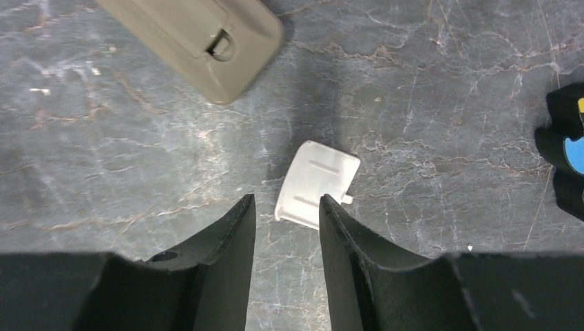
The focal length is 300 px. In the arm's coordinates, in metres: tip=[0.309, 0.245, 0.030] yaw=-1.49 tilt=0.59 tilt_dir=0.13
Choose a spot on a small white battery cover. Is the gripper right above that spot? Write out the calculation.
Small white battery cover: pixel (317, 181)
Spot straight below the gripper: (289, 184)
Offset right in the picture ≈ 0.016 m
Offset up in the picture ≈ 0.003 m
Picture right, in the arm's axes = (cos(yaw), sin(yaw)) = (cos(-1.49), sin(-1.49)) = (0.081, -0.997)
Picture up, in the arm's axes = (-sin(yaw), cos(yaw)) = (0.997, 0.081)
Move = offset right × picture right + offset up × picture up = 0.016 × (0.081, -0.997) + 0.003 × (0.997, 0.081) = (0.004, -0.016) m
Target = tip + move = (0.309, 0.245) + (0.004, -0.016) = (0.313, 0.229) m
Length of the move = √(0.004² + (-0.016)²) = 0.016 m
Lined up (within 0.02 m)? 0.016 < 0.02, so yes
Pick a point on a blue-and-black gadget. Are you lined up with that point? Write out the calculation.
Blue-and-black gadget: pixel (567, 155)
Spot straight below the gripper: (289, 184)
Offset right in the picture ≈ 0.134 m
Offset up in the picture ≈ 0.023 m
Picture right, in the arm's axes = (cos(yaw), sin(yaw)) = (cos(-1.49), sin(-1.49)) = (0.081, -0.997)
Picture up, in the arm's axes = (-sin(yaw), cos(yaw)) = (0.997, 0.081)
Move = offset right × picture right + offset up × picture up = 0.134 × (0.081, -0.997) + 0.023 × (0.997, 0.081) = (0.034, -0.132) m
Target = tip + move = (0.309, 0.245) + (0.034, -0.132) = (0.343, 0.113) m
Length of the move = √(0.034² + (-0.132)²) = 0.136 m
Lined up (within 0.02 m)? 0.136 ≥ 0.02, so no
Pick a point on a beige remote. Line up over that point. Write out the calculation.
Beige remote: pixel (200, 35)
Spot straight below the gripper: (289, 184)
Offset right in the picture ≈ -0.035 m
Offset up in the picture ≈ 0.076 m
Picture right, in the arm's axes = (cos(yaw), sin(yaw)) = (cos(-1.49), sin(-1.49)) = (0.081, -0.997)
Picture up, in the arm's axes = (-sin(yaw), cos(yaw)) = (0.997, 0.081)
Move = offset right × picture right + offset up × picture up = -0.035 × (0.081, -0.997) + 0.076 × (0.997, 0.081) = (0.073, 0.041) m
Target = tip + move = (0.309, 0.245) + (0.073, 0.041) = (0.382, 0.286) m
Length of the move = √(0.073² + 0.041²) = 0.084 m
Already lined up (within 0.02 m)? 0.084 ≥ 0.02, so no
